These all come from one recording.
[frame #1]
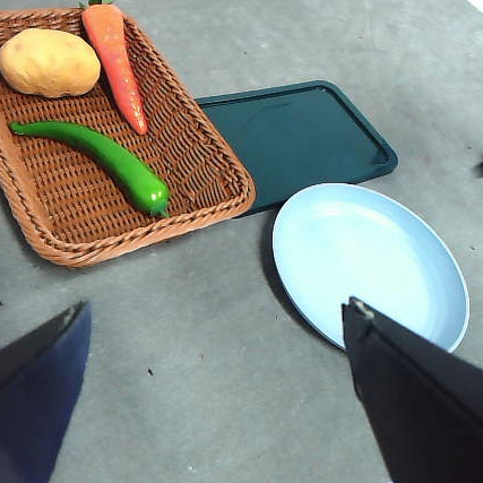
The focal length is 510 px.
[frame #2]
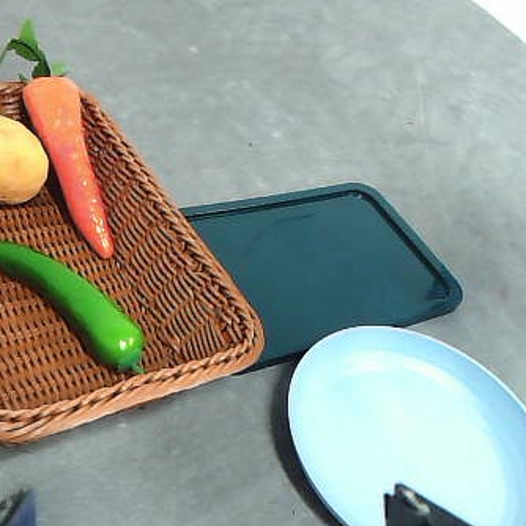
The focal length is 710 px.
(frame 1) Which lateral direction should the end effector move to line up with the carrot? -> left
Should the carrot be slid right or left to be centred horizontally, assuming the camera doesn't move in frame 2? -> right
